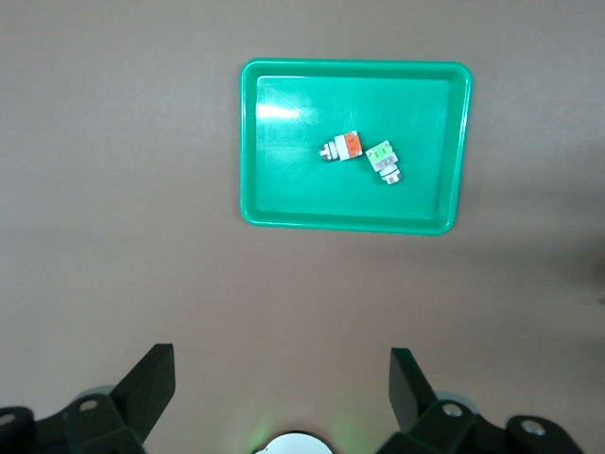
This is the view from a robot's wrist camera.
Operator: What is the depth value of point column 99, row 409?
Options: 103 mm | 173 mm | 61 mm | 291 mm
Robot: 103 mm
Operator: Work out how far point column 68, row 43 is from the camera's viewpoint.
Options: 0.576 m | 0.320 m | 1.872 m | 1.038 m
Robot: 0.576 m
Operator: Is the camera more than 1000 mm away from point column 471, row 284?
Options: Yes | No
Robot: No
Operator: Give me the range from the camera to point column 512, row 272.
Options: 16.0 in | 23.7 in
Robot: 23.7 in
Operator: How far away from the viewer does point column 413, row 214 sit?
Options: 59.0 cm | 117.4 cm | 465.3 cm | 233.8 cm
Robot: 59.0 cm
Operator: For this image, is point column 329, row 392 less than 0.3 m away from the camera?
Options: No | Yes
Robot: No
